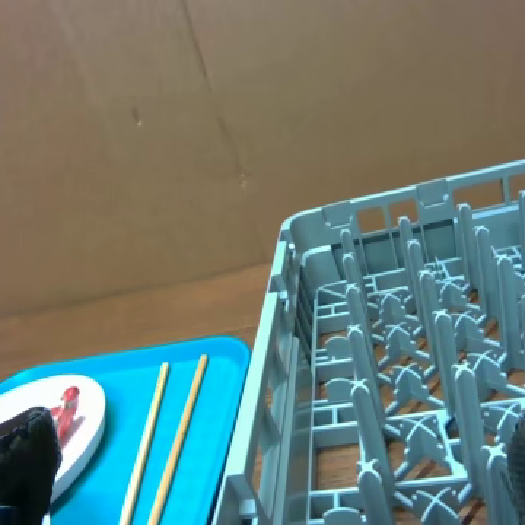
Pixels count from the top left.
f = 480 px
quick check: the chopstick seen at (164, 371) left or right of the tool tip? left
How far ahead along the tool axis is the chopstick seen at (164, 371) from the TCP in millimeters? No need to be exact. 302 millimetres
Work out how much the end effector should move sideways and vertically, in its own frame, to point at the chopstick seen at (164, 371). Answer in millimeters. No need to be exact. left by 117 millimetres / down by 218 millimetres
